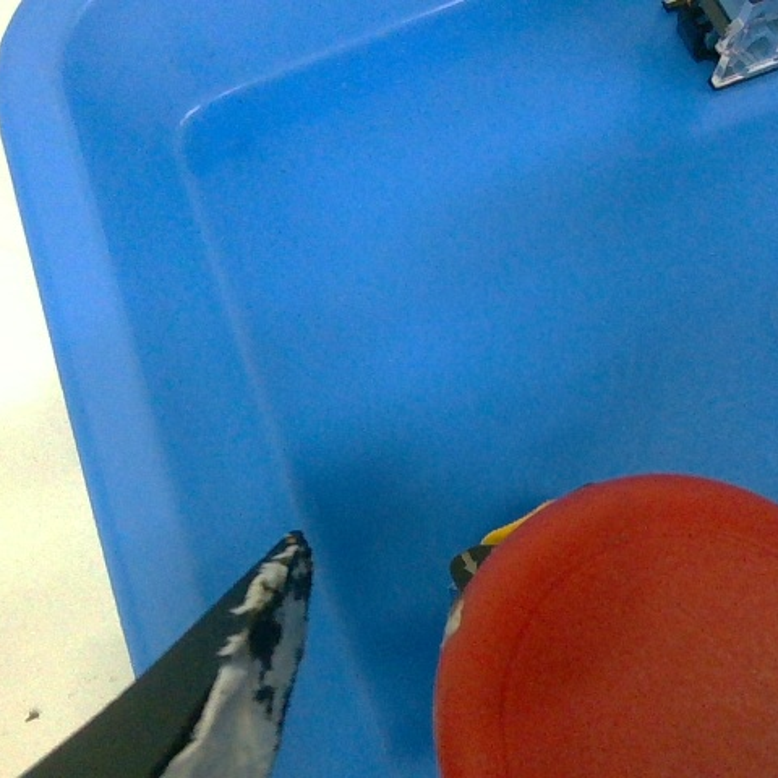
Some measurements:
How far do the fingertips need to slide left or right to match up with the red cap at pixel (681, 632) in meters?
0.009 metres to the right

